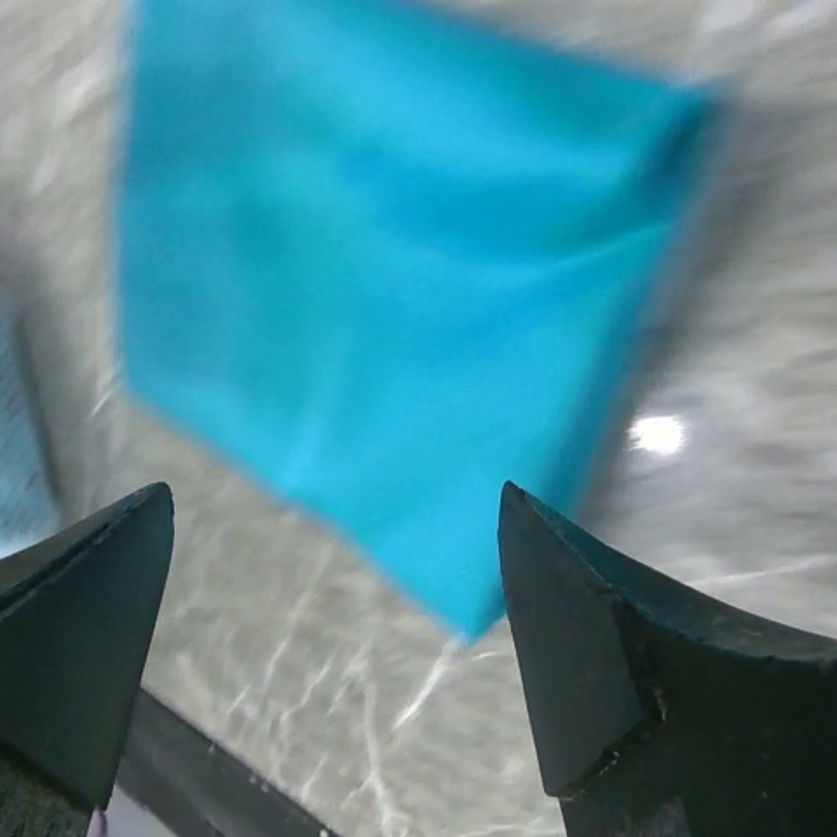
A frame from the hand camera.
How close are the fingertips to the fabric @ column 400, row 217, distance-wise in inches? Tell me briefly.
Answer: 4.8 inches in a straight line.
